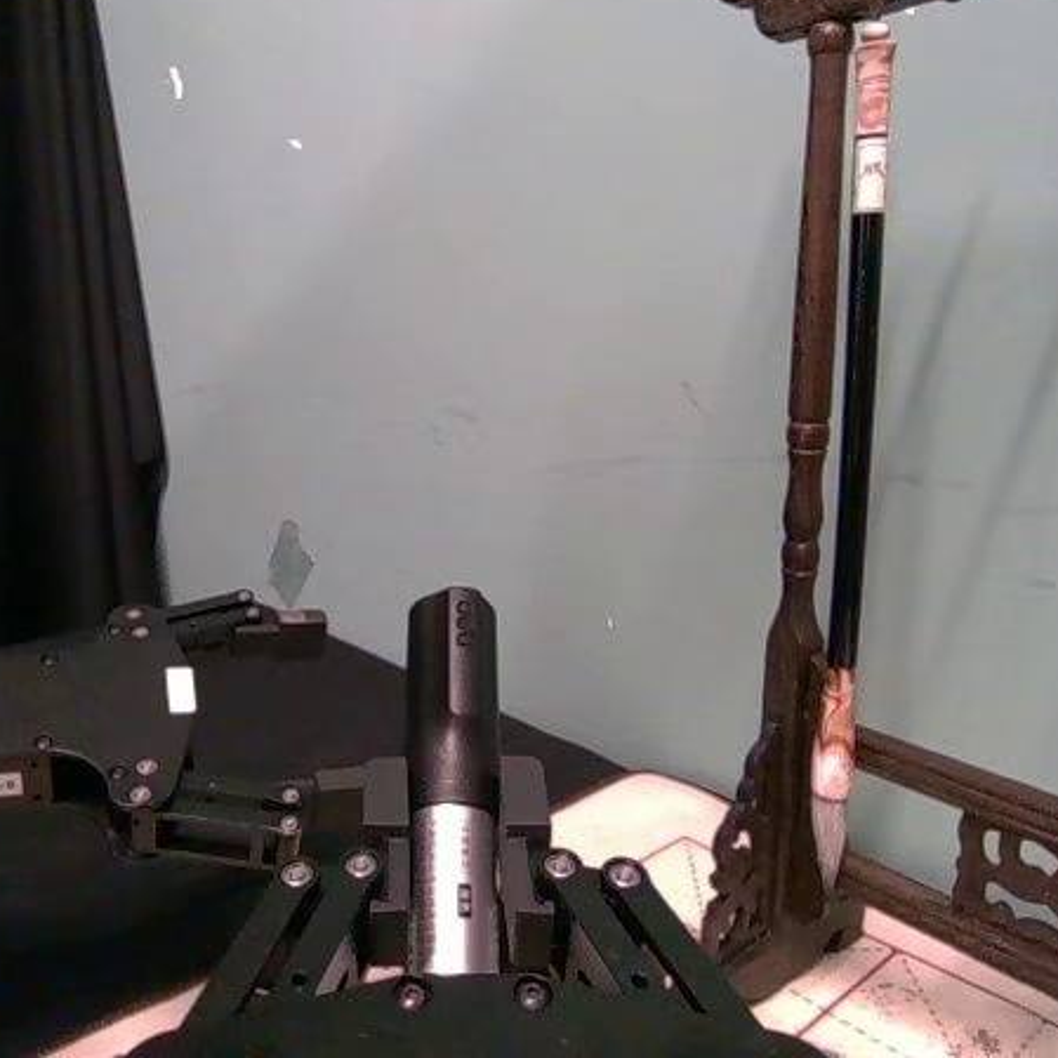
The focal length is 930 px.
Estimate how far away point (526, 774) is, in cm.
16.1
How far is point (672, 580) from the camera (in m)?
0.478
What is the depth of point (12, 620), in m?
0.899
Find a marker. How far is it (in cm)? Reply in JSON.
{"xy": [451, 752], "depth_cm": 16.0}
